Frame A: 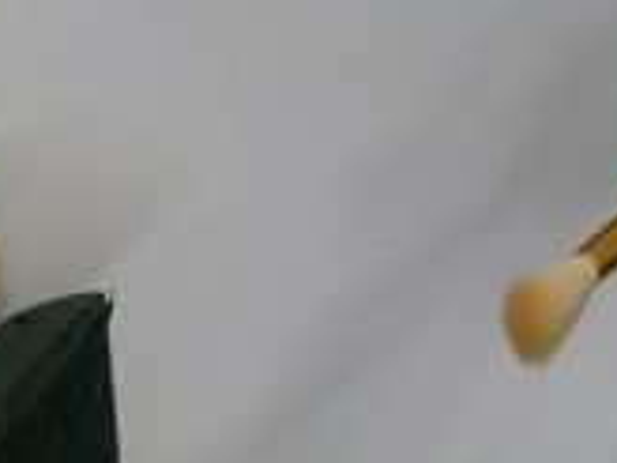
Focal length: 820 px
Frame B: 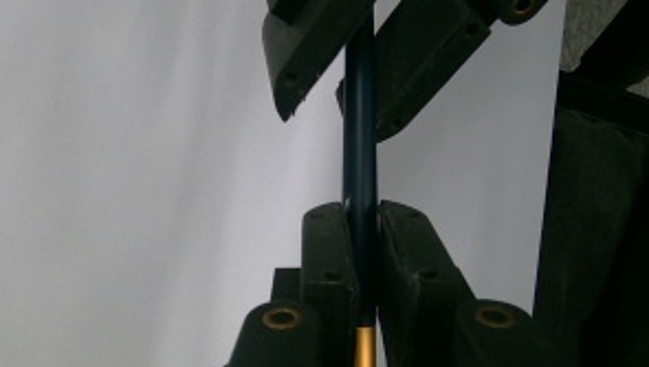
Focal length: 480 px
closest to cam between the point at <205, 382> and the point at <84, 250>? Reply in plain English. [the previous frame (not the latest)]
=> Closer: the point at <205, 382>
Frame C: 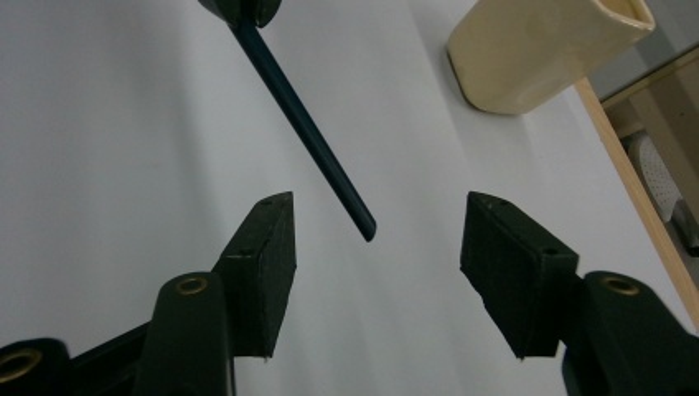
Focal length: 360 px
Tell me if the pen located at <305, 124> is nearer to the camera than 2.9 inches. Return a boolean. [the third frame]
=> False
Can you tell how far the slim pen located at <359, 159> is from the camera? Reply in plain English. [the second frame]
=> That's 3.7 inches.
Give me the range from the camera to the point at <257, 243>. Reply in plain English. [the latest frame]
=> That's 2.9 inches.
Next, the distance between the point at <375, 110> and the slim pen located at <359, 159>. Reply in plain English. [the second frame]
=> Close to 0.7 inches.
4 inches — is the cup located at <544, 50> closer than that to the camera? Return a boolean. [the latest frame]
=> False
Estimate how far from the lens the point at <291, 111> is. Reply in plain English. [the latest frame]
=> It's about 4.4 inches away.
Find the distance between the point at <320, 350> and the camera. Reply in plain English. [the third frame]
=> Somewhere near 6.8 inches.
